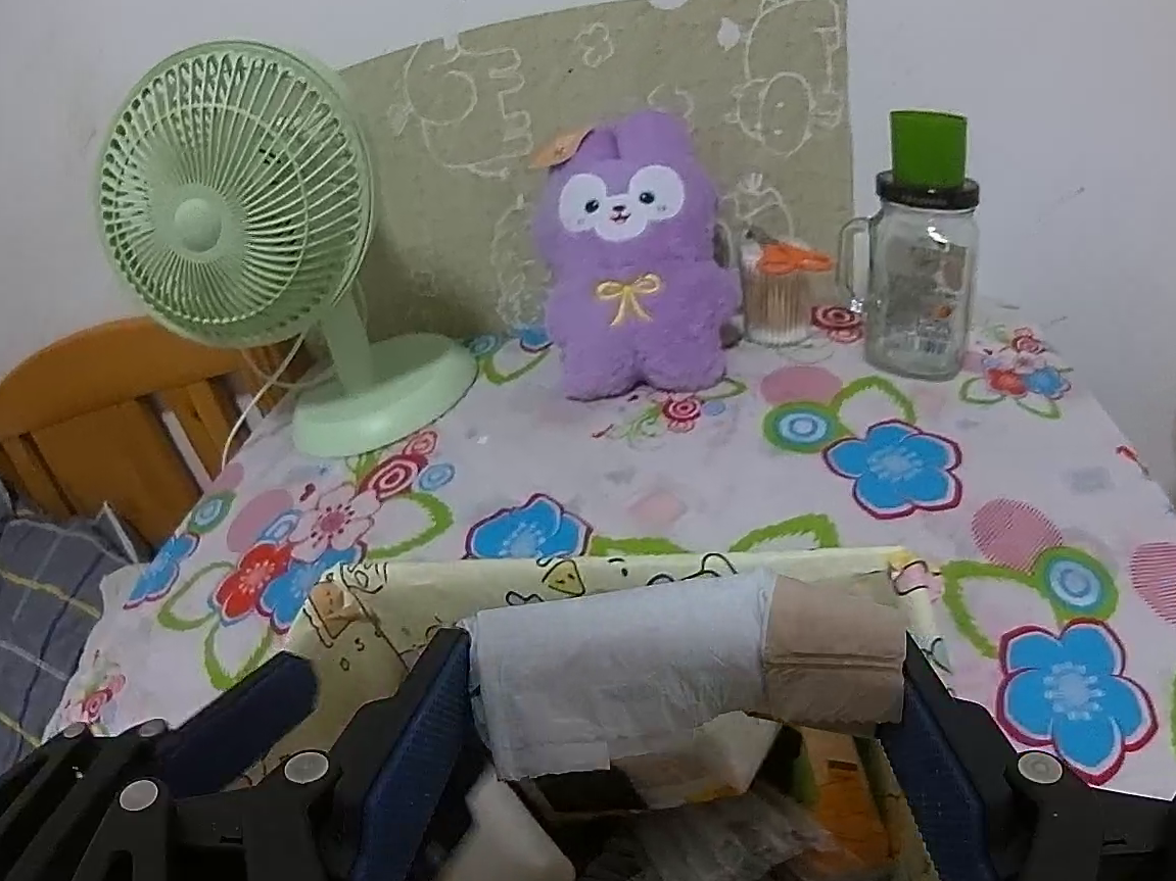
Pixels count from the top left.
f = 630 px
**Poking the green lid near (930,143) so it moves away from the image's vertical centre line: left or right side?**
left

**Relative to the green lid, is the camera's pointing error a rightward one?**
no

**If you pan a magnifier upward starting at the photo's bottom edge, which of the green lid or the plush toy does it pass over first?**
the plush toy

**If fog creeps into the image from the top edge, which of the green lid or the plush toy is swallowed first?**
the green lid

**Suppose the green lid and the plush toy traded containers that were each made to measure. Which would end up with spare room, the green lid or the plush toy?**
the green lid

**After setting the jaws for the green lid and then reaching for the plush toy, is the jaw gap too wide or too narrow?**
too narrow

